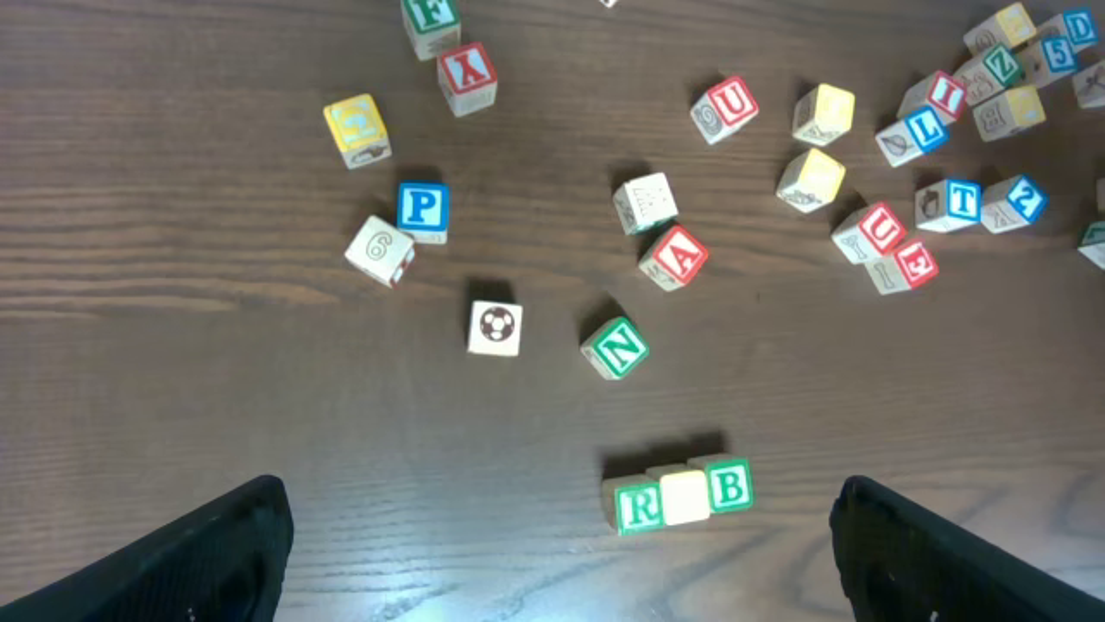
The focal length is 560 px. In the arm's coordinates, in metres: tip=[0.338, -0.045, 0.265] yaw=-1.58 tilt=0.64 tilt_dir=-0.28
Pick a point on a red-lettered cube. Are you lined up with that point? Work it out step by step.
Red-lettered cube: at (677, 256)
Going straight down, the gripper lands at: (468, 429)
Error right in the image ≈ 0.129 m
Error up in the image ≈ 0.112 m
Image right, in the arm's axes = (cos(yaw), sin(yaw)) = (cos(-1.58), sin(-1.58)) = (-0.009, -1.000)
Image up, in the arm's axes = (-sin(yaw), cos(yaw)) = (1.000, -0.009)
Move = error right · image right + error up · image up = 0.129 · (-0.009, -1.000) + 0.112 · (1.000, -0.009) = (0.111, -0.130) m
Target = tip + move = (0.338, -0.045) + (0.111, -0.130) = (0.449, -0.175) m
Length of the move = √(0.111² + (-0.130)²) = 0.171 m
Lined up (within 0.02 m)? 0.171 ≥ 0.02, so no
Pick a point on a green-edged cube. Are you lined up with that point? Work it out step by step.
Green-edged cube: at (615, 348)
Going straight down, the gripper lands at: (468, 429)
Error right in the image ≈ 0.088 m
Error up in the image ≈ 0.052 m
Image right, in the arm's axes = (cos(yaw), sin(yaw)) = (cos(-1.58), sin(-1.58)) = (-0.009, -1.000)
Image up, in the arm's axes = (-sin(yaw), cos(yaw)) = (1.000, -0.009)
Move = error right · image right + error up · image up = 0.088 · (-0.009, -1.000) + 0.052 · (1.000, -0.009) = (0.051, -0.088) m
Target = tip + move = (0.338, -0.045) + (0.051, -0.088) = (0.389, -0.133) m
Length of the move = √(0.051² + (-0.088)²) = 0.102 m
Lined up (within 0.02 m)? 0.102 ≥ 0.02, so no
